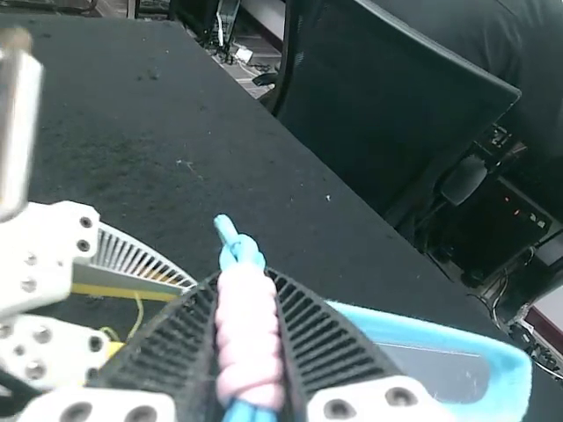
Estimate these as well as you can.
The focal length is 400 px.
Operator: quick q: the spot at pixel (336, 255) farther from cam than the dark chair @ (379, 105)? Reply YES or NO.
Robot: NO
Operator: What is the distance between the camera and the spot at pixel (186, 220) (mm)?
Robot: The depth is 386 mm.
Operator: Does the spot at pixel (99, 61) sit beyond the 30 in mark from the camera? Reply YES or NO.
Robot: NO
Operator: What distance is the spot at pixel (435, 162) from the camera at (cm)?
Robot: Its depth is about 64.9 cm.
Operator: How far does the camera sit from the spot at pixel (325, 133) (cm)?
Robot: Close to 74.6 cm.
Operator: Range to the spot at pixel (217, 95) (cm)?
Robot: I'd say 55.4 cm.
